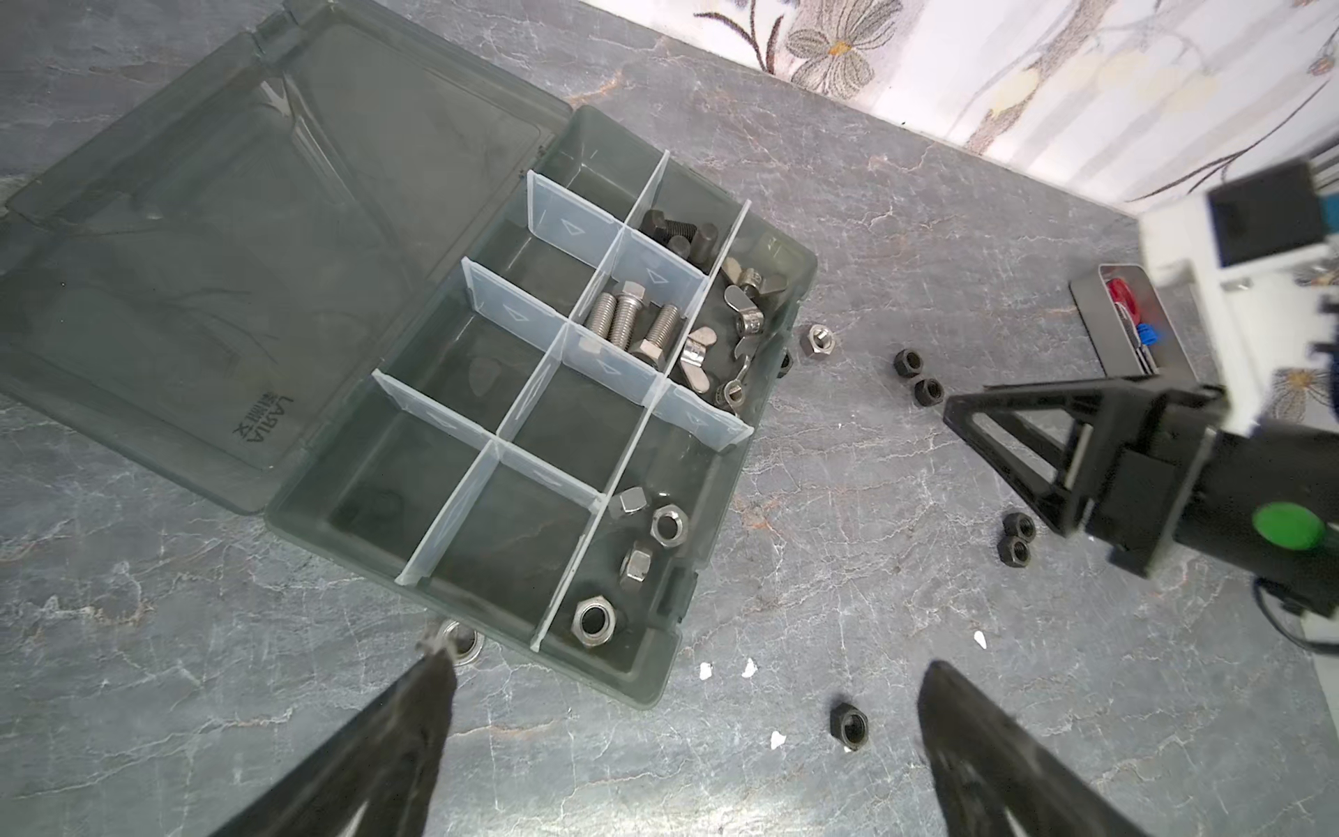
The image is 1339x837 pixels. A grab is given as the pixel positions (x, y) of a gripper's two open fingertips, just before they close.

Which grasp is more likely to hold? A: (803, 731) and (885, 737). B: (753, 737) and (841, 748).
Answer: A

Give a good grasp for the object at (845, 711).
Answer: [[837, 764], [852, 685]]

